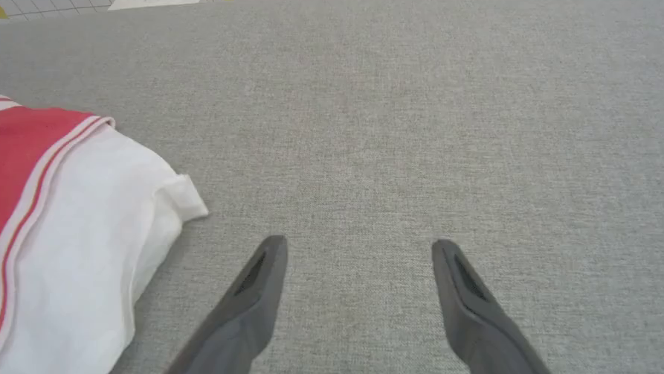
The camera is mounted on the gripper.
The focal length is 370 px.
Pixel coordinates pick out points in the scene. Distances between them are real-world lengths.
Going straight from the spot at (x=161, y=9) to the spot at (x=525, y=118) covers 33.4 centimeters.
Weighing the spot at (x=59, y=62) against the spot at (x=161, y=9) for camera distance, the nearer is the spot at (x=59, y=62).
Between the spot at (x=468, y=300) and the spot at (x=372, y=42), the one that comes first in depth is the spot at (x=468, y=300).
Comparing the spot at (x=100, y=211) with the spot at (x=525, y=118), the nearer to the camera is the spot at (x=100, y=211).
Going straight from the spot at (x=100, y=211) to the spot at (x=160, y=186) covers 3.1 centimeters.
The photo places the spot at (x=160, y=186) at a depth of 18.7 centimeters.
